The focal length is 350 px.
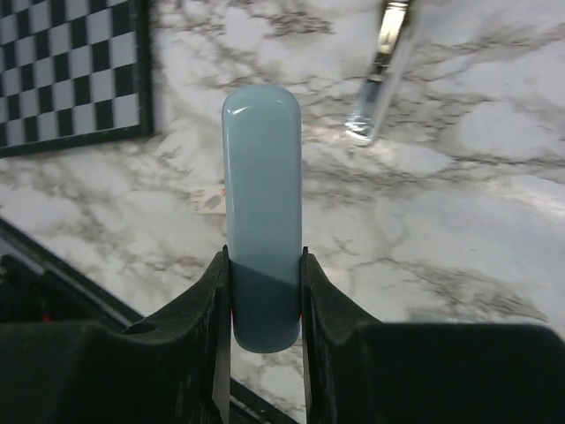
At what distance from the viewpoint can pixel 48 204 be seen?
1.645 feet

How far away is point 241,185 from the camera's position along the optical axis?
0.397 feet

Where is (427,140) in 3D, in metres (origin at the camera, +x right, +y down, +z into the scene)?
(0.124, -0.064, 0.299)

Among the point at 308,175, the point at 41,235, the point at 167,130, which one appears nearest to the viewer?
the point at 308,175

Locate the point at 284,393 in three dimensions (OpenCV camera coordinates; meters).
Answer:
(0.000, 0.190, 0.365)

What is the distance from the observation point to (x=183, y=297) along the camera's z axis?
9.6 centimetres

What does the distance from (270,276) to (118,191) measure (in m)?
0.382

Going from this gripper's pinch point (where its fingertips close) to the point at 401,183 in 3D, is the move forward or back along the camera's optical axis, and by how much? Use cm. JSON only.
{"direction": "forward", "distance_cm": 16.0}

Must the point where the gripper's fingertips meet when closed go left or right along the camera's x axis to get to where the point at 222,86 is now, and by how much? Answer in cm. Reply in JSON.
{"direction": "left", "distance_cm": 6.2}

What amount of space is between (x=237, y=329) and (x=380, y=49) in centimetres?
24.9

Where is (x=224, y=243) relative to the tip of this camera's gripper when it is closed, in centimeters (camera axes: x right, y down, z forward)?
(-6.0, 1.3, 23.5)

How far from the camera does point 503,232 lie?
0.919 ft

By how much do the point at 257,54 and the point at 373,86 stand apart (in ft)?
0.435

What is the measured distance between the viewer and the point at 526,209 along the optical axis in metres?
0.273

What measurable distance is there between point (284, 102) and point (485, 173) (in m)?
0.235

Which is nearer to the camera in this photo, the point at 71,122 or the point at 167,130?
the point at 167,130

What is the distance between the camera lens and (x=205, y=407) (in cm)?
7.4

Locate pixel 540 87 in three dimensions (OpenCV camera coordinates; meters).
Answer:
(0.199, -0.098, 0.266)

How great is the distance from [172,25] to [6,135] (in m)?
0.310

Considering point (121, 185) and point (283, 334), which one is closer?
point (283, 334)

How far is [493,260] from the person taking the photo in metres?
0.284

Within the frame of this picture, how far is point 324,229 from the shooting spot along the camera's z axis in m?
0.339

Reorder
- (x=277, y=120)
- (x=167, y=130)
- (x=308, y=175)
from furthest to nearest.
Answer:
(x=167, y=130)
(x=308, y=175)
(x=277, y=120)

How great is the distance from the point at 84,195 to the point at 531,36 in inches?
20.50

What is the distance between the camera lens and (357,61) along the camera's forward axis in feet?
1.048

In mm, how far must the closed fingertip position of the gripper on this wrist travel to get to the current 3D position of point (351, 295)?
204

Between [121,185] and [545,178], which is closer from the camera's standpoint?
[545,178]
